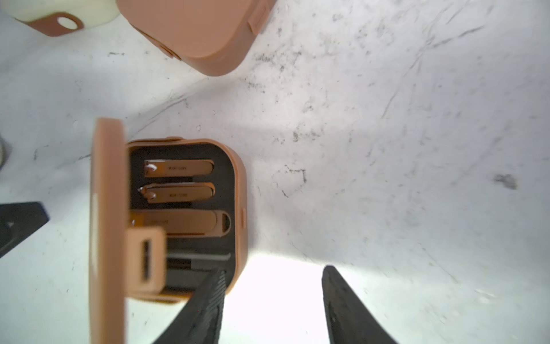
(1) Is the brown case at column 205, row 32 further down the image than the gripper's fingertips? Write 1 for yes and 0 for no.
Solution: 0.
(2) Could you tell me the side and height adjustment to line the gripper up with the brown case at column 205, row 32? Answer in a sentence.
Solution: Lining up the fingers on the brown case at column 205, row 32 means moving them 4.6 centimetres to the left and 10.6 centimetres up.
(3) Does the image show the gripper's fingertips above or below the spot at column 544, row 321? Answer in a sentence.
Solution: The gripper's fingertips appear above the spot at column 544, row 321 in the image.
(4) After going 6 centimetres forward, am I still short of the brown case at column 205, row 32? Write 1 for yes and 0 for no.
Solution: 1
